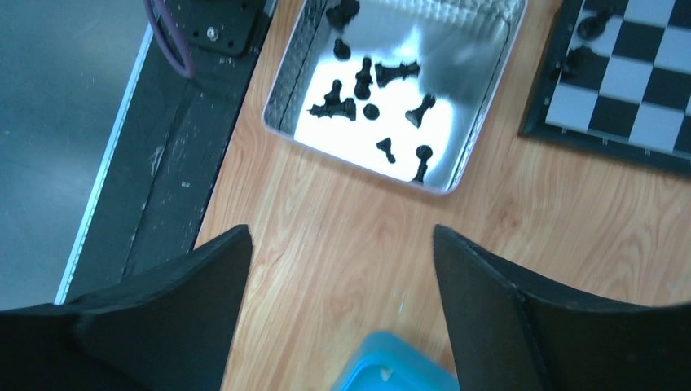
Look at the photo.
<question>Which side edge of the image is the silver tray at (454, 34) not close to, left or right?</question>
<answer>Left.</answer>
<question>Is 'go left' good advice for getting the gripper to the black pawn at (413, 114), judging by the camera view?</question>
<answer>No.</answer>
